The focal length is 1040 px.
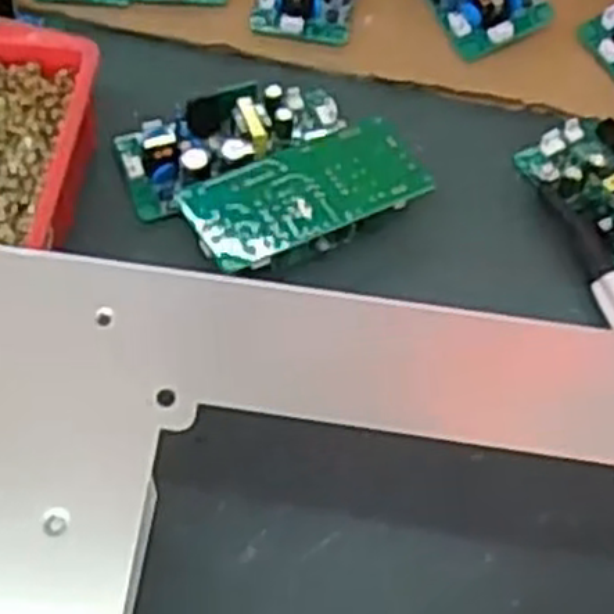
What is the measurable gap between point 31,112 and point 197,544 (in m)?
0.216

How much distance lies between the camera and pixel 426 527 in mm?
462

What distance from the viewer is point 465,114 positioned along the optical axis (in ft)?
1.865

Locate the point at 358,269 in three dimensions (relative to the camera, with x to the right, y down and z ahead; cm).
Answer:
(2.5, -1.8, 50.9)

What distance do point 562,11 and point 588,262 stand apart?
161 mm

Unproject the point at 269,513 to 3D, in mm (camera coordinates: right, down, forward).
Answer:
(-17, 91, 459)

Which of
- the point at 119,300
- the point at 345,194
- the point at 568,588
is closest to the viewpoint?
the point at 119,300

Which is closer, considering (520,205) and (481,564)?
(481,564)

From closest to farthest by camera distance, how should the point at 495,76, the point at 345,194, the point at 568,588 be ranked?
the point at 568,588
the point at 345,194
the point at 495,76

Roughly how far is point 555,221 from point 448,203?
0.053 m

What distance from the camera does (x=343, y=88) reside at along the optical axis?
1.871 feet

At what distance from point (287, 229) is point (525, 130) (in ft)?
0.499

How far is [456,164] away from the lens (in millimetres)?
553

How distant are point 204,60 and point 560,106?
19.4cm

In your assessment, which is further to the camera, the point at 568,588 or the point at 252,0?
the point at 252,0

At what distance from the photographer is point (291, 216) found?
0.498 meters

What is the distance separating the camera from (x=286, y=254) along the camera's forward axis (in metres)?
0.500

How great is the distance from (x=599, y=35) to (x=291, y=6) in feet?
0.549

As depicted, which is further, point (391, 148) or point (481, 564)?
point (391, 148)

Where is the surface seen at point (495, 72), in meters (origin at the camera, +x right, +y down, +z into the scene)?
(0.102, -0.127, 0.576)

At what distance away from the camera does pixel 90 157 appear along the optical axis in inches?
20.95

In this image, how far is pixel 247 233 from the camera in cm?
49.1

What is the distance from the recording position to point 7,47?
0.504 metres
